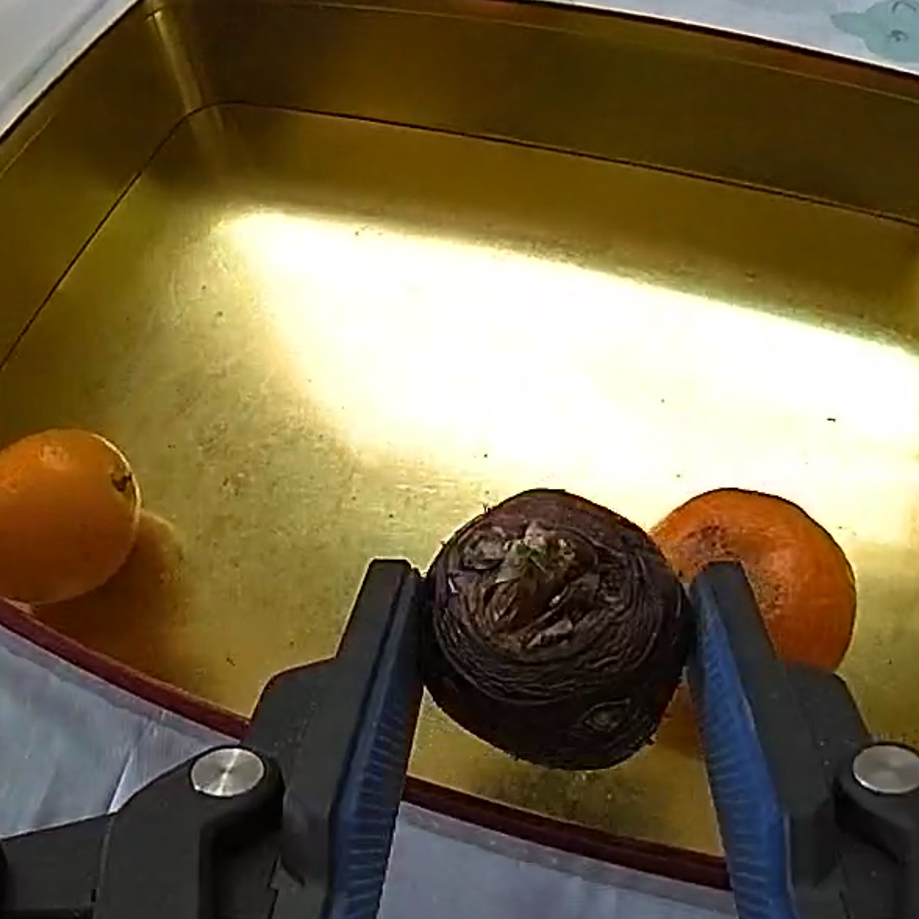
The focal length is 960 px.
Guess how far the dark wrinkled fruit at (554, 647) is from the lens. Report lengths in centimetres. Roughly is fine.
11
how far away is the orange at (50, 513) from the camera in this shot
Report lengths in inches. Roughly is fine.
7
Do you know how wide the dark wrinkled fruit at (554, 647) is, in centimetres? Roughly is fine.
3
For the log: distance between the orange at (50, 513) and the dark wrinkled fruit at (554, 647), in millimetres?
115
